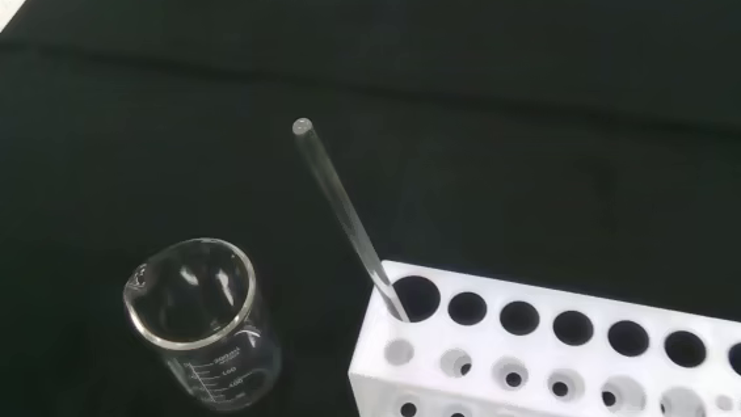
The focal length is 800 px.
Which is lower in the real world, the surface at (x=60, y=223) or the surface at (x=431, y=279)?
The surface at (x=60, y=223).
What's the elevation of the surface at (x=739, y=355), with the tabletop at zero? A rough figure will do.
0.09 m.
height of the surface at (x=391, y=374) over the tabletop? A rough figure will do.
0.09 m.
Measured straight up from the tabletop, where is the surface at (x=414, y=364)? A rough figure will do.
0.09 m.
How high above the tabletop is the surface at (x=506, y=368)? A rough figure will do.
0.08 m.
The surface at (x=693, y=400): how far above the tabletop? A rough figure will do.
0.09 m.
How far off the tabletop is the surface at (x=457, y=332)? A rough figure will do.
0.09 m.
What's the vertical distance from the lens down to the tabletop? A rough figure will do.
0.48 m.
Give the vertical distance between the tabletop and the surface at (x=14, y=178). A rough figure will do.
0.00 m.
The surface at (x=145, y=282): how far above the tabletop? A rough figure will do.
0.09 m.
